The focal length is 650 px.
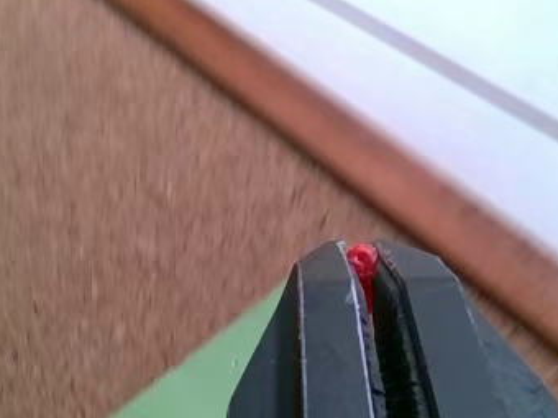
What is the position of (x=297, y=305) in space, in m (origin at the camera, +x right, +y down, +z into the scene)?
(0.002, 0.012, 0.078)

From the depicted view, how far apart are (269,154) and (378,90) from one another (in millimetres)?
49

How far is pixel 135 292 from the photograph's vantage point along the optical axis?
0.155m

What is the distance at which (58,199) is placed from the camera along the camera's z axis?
0.566ft

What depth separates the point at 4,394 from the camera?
0.142 meters

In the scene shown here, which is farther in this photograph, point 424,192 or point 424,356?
point 424,192

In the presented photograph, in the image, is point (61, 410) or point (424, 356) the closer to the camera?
point (424, 356)

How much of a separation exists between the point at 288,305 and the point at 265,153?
103mm

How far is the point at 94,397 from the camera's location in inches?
5.53

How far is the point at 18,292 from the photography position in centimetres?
15.7

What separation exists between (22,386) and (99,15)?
12.8 centimetres

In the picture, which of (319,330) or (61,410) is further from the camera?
(61,410)

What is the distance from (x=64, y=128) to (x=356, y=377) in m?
0.145

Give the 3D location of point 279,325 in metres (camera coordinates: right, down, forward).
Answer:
(0.000, 0.014, 0.077)

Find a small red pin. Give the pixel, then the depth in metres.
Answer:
(360, 261), 0.089 metres

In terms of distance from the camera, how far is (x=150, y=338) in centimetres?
14.8

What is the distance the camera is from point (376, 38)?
0.722ft

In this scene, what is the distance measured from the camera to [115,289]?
0.512ft
